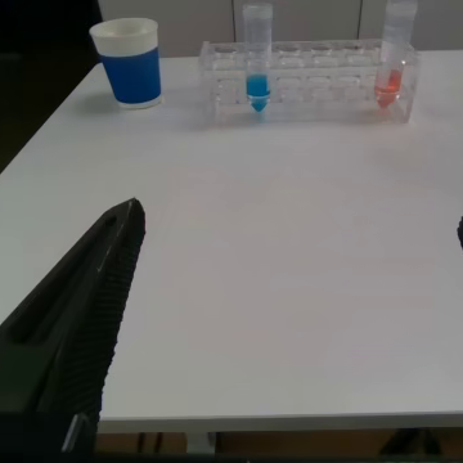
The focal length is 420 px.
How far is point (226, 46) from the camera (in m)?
0.496
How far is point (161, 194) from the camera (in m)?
0.386
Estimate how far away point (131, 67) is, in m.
0.486
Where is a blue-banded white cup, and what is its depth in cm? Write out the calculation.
Pixel: (125, 37)
Opposite edges: (103, 64), (159, 62)
Span in the image = sqrt((159 - 103)**2 + (64 - 62)**2) = 56 px
Real span ~ 6.4 cm
Depth = focal length * real span / span in the image = 420 * 6.4 / 56 = 48.0 cm
